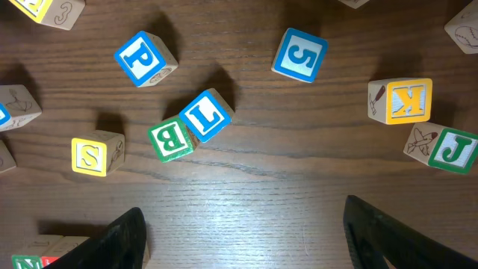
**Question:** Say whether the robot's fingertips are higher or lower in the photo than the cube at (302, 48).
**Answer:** lower

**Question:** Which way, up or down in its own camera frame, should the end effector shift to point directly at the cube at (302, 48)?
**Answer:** up

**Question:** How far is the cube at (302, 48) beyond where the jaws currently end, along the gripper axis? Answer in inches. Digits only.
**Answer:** 4.1

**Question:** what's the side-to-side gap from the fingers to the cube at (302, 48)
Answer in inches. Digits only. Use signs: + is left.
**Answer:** -1.8

